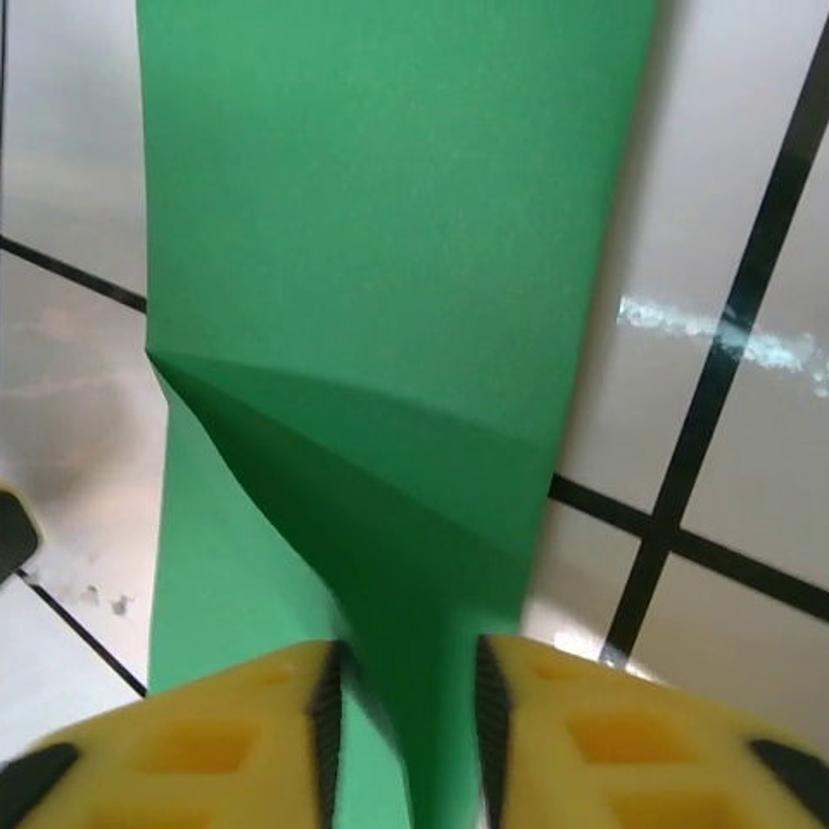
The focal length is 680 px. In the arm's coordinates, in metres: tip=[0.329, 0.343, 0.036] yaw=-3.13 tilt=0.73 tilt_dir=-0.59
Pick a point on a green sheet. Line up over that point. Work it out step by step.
Green sheet: at (382, 177)
Going straight down, the gripper lands at: (479, 630)
Gap right in the picture: about -0.016 m
Gap up in the picture: about 0.072 m
Picture right, in the arm's axes = (cos(yaw), sin(yaw)) = (cos(-3.13), sin(-3.13)) = (-1.000, -0.012)
Picture up, in the arm's axes = (-sin(yaw), cos(yaw)) = (0.012, -1.000)
Move = gap right * picture right + gap up * picture up = -0.016 * (-1.000, -0.012) + 0.072 * (0.012, -1.000) = (0.017, -0.072) m
Goal = tip + move = (0.329, 0.343) + (0.017, -0.072) = (0.346, 0.271) m
Length of the move = sqrt(0.017^2 + (-0.072)^2) = 0.074 m
Lined up before moving (within 0.02 m)? 0.074 >= 0.02, so no
